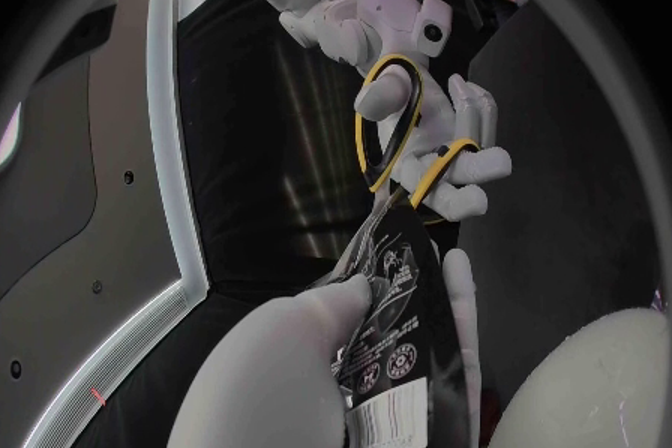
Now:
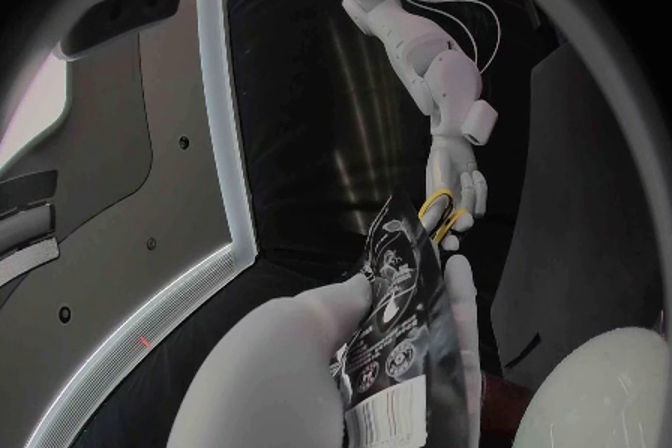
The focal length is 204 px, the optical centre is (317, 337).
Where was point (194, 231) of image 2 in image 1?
[141, 270]
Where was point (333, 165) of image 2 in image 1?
[283, 189]
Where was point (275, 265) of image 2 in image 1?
[227, 298]
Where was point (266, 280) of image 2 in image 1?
[218, 315]
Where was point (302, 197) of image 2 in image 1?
[250, 225]
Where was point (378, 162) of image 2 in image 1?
[327, 182]
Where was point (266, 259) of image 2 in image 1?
[218, 293]
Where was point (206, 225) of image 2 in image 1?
[154, 263]
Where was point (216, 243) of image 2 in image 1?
[166, 280]
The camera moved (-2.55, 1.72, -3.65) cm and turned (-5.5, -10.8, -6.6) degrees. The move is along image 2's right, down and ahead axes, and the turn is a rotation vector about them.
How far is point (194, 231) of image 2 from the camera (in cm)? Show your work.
Match in image 1: (141, 270)
Lens distortion: too large to triangulate
Depth by eye ≈ 112.6 cm
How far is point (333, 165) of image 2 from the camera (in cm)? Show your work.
Match in image 1: (283, 189)
Lens distortion: too large to triangulate
Depth by eye ≈ 96.8 cm
